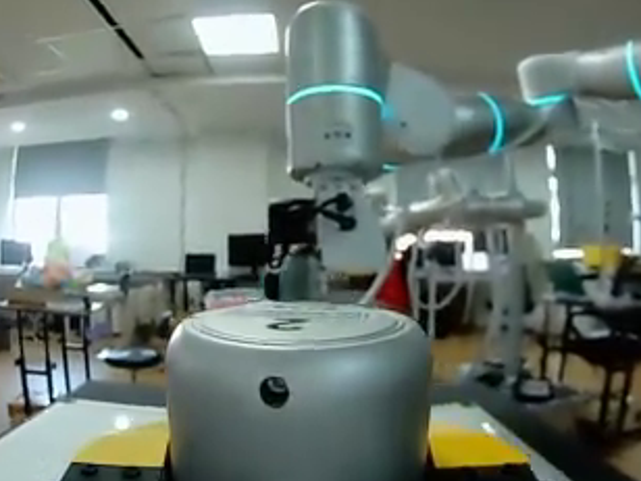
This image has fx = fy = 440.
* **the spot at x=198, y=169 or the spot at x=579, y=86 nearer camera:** The spot at x=579, y=86.
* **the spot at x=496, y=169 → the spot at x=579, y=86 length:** 4.73 metres.
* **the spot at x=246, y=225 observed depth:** 5.10 metres.
